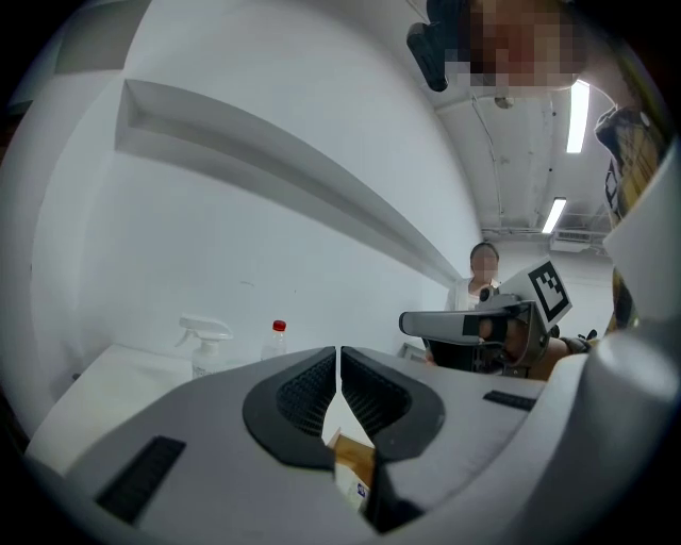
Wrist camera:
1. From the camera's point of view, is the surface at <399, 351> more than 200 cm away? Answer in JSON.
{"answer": false}
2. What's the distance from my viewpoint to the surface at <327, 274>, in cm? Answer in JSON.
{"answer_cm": 65.5}
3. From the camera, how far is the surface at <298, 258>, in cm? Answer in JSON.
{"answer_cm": 57.2}
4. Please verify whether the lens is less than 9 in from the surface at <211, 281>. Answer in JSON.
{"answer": false}
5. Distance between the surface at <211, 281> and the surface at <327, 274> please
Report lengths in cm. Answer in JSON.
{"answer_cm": 41.6}
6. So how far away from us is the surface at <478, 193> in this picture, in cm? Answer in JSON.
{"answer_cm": 206.5}
